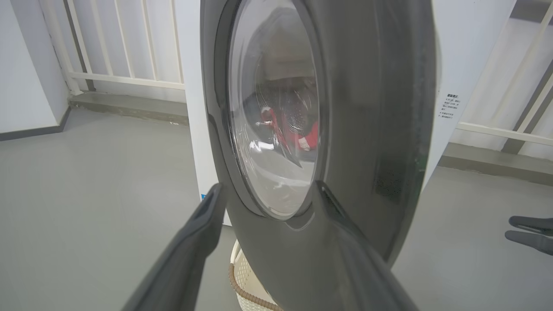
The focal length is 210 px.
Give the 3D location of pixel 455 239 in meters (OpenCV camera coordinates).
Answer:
(0.653, 0.267, 0.752)

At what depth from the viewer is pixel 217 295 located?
0.497 m

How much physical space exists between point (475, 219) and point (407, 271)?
1.657 feet

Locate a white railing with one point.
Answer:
(121,82)

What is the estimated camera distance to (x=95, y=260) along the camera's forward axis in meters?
0.517

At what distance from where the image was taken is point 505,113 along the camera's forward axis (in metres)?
1.091

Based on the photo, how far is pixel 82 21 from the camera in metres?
1.154

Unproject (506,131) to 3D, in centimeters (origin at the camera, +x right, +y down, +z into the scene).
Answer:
(126.5, -19.0, 110.4)

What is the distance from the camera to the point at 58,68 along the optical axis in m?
1.186

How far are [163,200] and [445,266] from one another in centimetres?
94.6

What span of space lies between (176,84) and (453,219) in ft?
5.096

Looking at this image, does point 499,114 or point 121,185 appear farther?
point 499,114

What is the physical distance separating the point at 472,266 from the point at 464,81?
63.8cm

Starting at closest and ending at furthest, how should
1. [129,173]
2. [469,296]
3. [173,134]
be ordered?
1. [469,296]
2. [129,173]
3. [173,134]

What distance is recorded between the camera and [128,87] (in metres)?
1.385

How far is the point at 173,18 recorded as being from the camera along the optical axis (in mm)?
1043

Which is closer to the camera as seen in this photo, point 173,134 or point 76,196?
point 76,196

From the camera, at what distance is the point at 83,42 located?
1210mm
